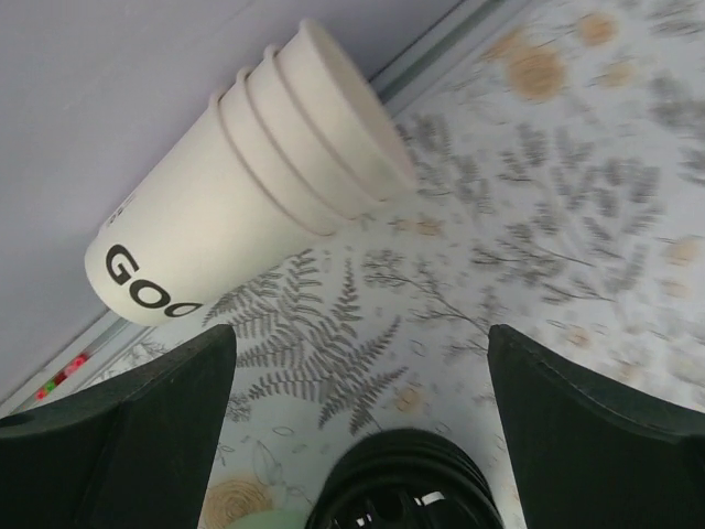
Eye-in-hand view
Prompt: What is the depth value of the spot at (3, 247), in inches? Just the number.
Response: 8.5

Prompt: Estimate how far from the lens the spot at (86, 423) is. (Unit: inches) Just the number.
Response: 2.9

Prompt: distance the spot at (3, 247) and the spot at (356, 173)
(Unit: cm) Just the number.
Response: 16.2

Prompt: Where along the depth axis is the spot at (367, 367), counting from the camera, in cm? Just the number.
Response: 26.6

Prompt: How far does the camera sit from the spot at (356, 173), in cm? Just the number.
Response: 19.4

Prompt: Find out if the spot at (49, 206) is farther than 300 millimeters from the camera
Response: no

